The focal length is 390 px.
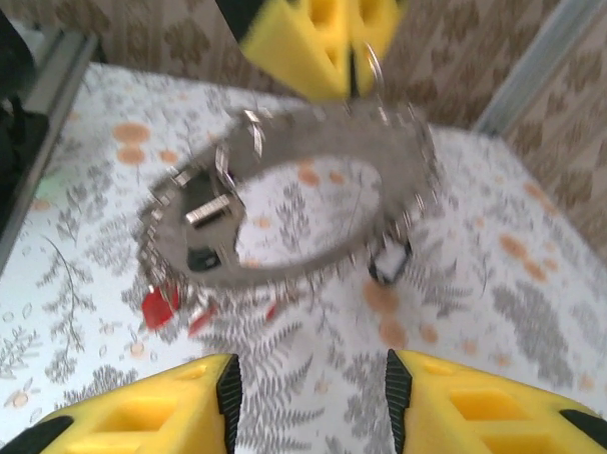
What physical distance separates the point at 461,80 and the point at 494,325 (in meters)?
0.504

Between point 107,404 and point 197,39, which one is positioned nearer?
point 107,404

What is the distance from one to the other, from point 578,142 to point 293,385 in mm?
633

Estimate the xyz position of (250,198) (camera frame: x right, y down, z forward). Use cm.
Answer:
(-5.7, -3.1, 43.0)

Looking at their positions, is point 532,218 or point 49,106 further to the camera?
point 532,218

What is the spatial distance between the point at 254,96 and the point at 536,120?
52.7 centimetres

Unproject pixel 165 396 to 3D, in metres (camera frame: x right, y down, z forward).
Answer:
(-0.025, 0.031, 0.071)

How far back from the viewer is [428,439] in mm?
65

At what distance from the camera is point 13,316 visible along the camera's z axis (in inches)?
10.98

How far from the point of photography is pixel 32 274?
0.303m

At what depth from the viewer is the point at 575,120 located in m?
0.645

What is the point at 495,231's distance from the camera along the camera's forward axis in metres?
0.524

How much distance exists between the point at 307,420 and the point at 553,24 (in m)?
0.747

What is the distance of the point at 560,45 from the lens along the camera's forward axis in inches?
26.22

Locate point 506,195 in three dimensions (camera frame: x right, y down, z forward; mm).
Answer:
(315, -49, 599)

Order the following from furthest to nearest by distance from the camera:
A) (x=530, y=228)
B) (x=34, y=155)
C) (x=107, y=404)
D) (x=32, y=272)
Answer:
(x=530, y=228), (x=34, y=155), (x=32, y=272), (x=107, y=404)

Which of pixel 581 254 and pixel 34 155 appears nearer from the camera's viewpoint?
pixel 34 155

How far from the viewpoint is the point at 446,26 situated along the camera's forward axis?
641 mm

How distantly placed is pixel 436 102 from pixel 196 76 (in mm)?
448

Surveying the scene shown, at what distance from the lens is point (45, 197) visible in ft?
1.160

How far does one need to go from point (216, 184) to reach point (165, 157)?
0.330 metres

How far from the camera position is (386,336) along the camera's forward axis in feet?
1.178

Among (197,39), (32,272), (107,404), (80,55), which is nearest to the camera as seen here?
(107,404)
